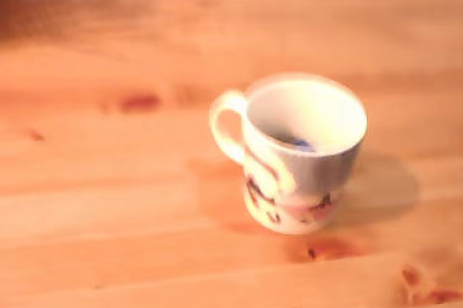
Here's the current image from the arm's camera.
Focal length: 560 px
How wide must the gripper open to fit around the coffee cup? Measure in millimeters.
~88 millimetres

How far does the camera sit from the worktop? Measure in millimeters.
~371 millimetres

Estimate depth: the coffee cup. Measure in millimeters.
~344 millimetres

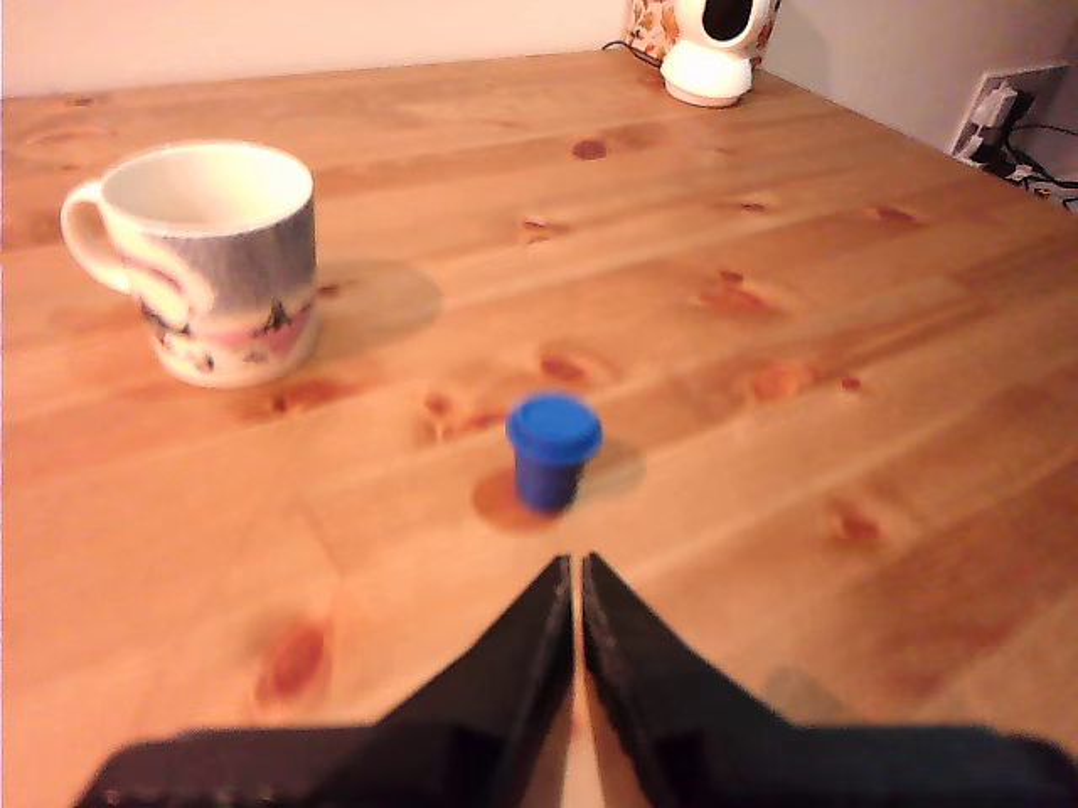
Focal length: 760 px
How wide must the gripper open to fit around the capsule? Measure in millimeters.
~30 millimetres

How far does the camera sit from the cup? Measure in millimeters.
~292 millimetres

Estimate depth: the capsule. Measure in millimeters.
~275 millimetres

